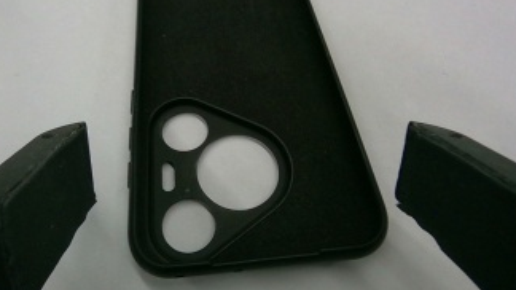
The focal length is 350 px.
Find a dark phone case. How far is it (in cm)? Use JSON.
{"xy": [234, 67], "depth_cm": 14.6}
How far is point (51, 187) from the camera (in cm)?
7.1
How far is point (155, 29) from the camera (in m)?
0.16
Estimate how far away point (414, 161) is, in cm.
8.2
